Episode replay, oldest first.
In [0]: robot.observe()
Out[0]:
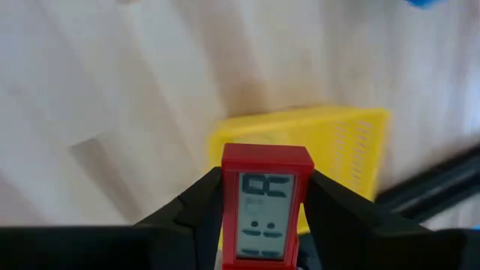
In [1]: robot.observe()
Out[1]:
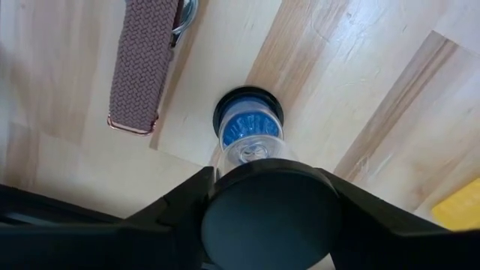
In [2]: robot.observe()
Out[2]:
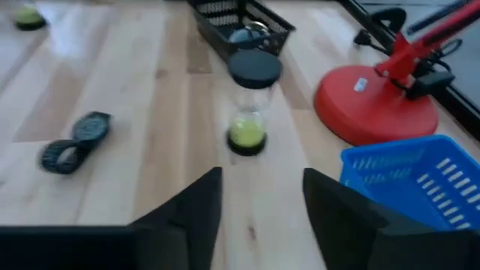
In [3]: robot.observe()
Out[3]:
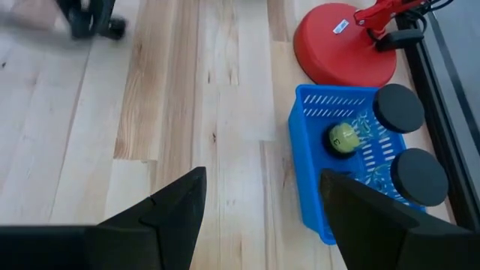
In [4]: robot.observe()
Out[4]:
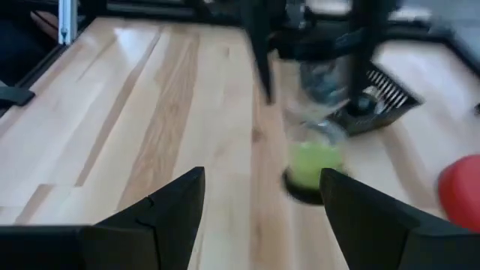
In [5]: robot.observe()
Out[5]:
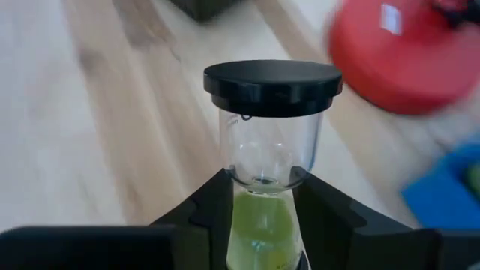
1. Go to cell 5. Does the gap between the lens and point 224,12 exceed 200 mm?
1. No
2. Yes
2
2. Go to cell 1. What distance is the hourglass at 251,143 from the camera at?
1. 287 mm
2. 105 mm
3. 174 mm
2
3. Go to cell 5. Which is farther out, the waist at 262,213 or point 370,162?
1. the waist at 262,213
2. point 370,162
2
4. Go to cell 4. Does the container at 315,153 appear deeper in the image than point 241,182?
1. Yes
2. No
2
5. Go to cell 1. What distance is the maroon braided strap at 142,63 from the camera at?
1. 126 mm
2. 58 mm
1
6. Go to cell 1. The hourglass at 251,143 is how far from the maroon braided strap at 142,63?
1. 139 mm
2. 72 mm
2
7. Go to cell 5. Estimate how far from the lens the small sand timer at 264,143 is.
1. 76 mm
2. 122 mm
1
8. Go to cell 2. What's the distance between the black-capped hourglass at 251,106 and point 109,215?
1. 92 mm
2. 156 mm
2
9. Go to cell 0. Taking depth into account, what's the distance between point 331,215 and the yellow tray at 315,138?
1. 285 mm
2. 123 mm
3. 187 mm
3
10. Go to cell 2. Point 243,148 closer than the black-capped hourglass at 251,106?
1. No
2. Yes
1
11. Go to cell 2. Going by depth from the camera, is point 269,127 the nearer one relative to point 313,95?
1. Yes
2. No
1
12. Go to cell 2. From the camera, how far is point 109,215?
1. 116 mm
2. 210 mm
2
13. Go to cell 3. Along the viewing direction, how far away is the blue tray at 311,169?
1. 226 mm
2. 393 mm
1
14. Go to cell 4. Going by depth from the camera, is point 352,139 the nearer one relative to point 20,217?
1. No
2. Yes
1
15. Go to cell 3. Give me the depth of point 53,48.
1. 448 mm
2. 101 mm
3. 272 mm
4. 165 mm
3
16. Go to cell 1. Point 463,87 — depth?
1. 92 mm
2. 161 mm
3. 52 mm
2
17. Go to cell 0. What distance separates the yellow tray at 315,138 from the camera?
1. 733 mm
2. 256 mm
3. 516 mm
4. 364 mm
2
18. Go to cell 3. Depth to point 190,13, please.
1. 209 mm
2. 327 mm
2
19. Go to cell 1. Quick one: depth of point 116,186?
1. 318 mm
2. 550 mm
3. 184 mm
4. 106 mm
3
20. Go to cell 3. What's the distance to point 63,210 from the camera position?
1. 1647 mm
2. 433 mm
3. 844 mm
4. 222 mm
4
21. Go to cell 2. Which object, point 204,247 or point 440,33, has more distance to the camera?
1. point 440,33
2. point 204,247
1
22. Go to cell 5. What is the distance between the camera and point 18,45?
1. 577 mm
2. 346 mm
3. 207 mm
3
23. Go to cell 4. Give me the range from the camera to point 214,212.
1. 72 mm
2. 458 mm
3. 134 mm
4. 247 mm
4
